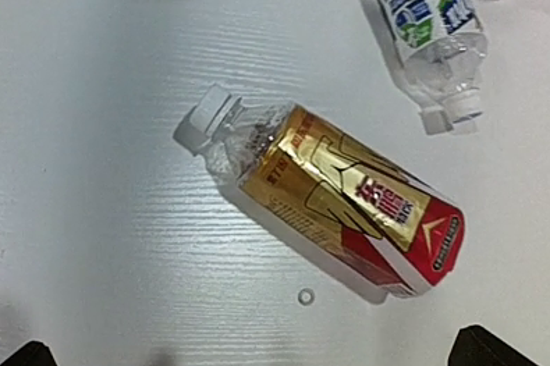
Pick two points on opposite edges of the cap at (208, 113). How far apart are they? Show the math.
Real size ≈ 4.9 cm
Edge pixels: (184, 145), (226, 91)
Size in the image = √((226 − 184)² + (145 − 91)²) = 68 px
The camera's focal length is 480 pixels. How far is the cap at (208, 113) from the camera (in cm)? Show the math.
Distance from the camera = focal length × real size ÷ size in the image = 480 × 4.9 ÷ 68 = 34.6 cm
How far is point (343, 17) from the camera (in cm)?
39.1
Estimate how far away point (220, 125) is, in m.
0.33
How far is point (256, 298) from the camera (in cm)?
30.2
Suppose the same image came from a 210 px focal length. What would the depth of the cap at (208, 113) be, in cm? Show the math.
Distance from the camera = focal length × real size ÷ size in the image = 210 × 4.9 ÷ 68 = 15.1 cm
